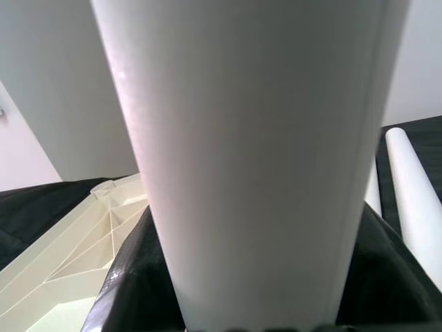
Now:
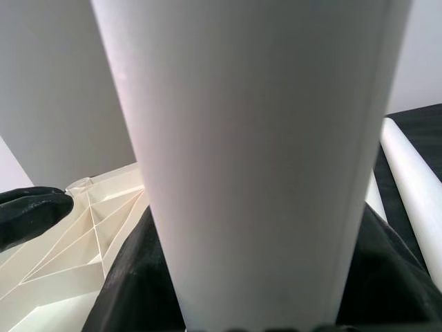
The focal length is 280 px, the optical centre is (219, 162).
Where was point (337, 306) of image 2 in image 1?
on the gripper
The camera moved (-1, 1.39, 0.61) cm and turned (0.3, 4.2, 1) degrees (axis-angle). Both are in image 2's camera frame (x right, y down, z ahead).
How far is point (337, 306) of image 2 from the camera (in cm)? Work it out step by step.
In image 1: it moves with the camera, so can't triangulate
Estimated depth ≈ 6.3 cm
